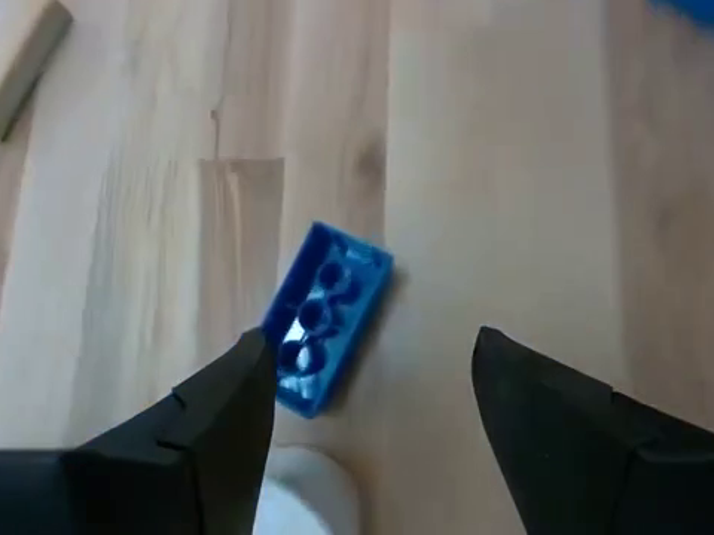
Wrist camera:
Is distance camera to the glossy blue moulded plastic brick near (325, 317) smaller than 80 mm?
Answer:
no
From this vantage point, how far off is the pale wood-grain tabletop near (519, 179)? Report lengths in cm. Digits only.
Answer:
19.5
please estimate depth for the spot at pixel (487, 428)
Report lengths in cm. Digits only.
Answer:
9.9
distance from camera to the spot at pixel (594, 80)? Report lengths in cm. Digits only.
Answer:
20.0
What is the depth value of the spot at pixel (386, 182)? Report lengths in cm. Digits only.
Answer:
20.1
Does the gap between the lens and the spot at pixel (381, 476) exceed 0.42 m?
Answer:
no
